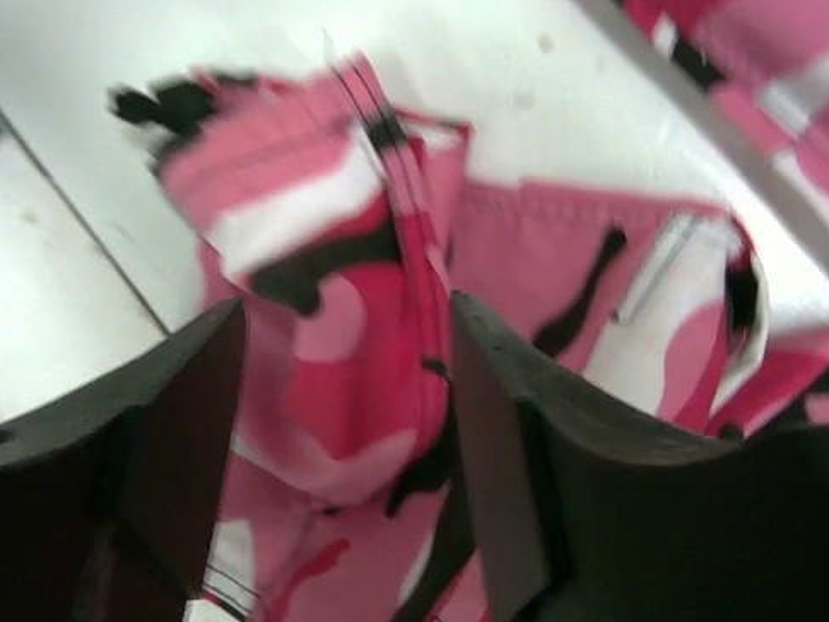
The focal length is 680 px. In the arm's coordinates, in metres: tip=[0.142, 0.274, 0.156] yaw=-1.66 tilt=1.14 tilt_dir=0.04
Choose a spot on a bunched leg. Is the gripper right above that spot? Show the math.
Bunched leg: at (335, 253)
Spot straight below the gripper: (437, 341)
Error right in the image: about -0.036 m
Error up in the image: about 0.034 m
Image right, in the arm's axes = (cos(yaw), sin(yaw)) = (cos(-1.66), sin(-1.66)) = (-0.089, -0.996)
Image up, in the arm's axes = (-sin(yaw), cos(yaw)) = (0.996, -0.089)
Move = error right * image right + error up * image up = -0.036 * (-0.089, -0.996) + 0.034 * (0.996, -0.089) = (0.037, 0.033) m
Goal = tip + move = (0.142, 0.274) + (0.037, 0.033) = (0.179, 0.307) m
Distance to move = sqrt(0.037^2 + 0.033^2) = 0.050 m
Lined up (within 0.02 m)? 0.050 >= 0.02, so no
